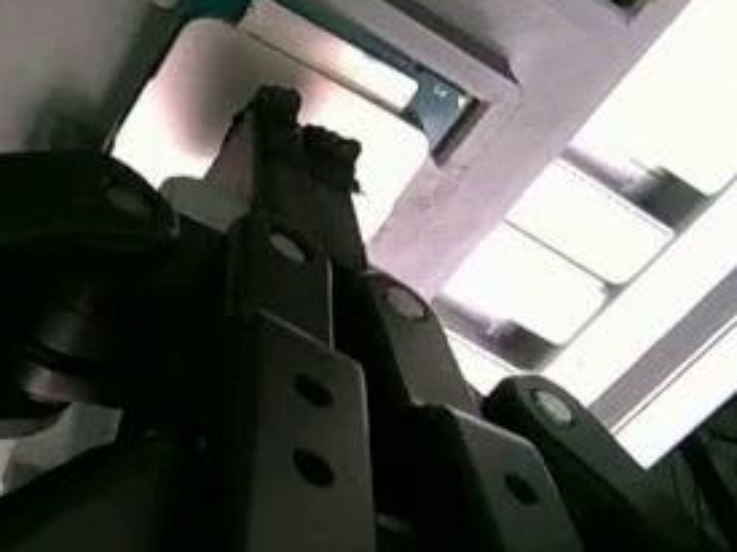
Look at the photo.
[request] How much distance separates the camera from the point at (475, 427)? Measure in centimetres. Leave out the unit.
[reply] 10.4
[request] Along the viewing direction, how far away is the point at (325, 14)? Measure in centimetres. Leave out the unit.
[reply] 15.8
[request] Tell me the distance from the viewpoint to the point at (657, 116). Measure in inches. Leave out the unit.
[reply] 7.6
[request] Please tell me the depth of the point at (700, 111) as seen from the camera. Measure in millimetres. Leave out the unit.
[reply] 193
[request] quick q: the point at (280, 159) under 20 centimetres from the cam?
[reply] yes
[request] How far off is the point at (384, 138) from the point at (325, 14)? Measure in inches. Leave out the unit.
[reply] 0.8
